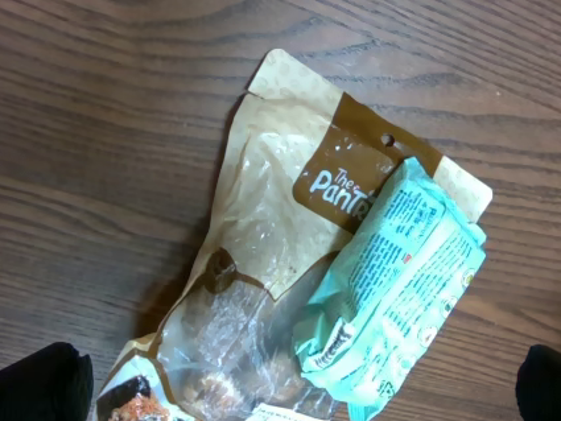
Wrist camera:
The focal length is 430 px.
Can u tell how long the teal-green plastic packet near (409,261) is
Roughly 4.6 in at its longest.

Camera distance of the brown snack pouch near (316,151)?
That's 8.4 in.

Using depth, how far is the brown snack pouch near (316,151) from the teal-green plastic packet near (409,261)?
They're about 2.9 in apart.

